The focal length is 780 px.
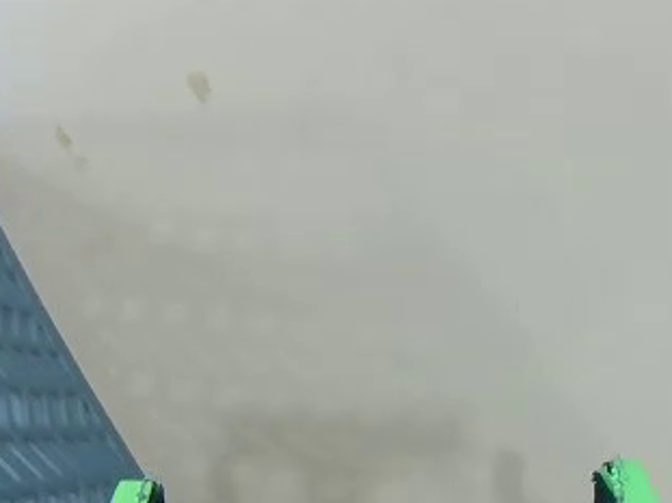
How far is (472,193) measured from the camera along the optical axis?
10.35 inches

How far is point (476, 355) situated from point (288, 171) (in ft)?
0.299

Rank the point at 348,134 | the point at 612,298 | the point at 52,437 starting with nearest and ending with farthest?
the point at 52,437 < the point at 612,298 < the point at 348,134

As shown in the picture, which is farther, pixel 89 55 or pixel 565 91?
pixel 89 55

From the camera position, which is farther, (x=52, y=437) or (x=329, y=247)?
(x=329, y=247)

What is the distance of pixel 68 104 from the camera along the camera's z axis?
0.298m

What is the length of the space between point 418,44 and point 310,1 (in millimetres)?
45

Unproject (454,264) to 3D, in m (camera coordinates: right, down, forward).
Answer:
(0.039, 0.004, 0.260)

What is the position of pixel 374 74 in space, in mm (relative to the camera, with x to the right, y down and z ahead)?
(13, -63, 275)

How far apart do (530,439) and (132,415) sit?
0.140 meters

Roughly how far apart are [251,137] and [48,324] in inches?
4.06

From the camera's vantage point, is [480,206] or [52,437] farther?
[480,206]

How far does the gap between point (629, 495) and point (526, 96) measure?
0.563 ft

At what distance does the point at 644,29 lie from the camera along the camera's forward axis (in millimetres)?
260

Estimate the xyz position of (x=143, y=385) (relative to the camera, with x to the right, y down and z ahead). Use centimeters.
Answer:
(-7.0, 4.8, 27.5)

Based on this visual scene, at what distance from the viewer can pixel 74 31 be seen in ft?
0.992

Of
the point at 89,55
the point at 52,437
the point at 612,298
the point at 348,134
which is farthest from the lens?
the point at 89,55

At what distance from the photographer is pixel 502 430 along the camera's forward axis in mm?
250

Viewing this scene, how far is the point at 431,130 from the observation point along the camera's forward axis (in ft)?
0.882

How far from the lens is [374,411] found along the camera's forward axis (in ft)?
0.848

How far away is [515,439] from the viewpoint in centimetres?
24.8

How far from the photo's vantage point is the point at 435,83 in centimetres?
27.1

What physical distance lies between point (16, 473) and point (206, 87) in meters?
0.157
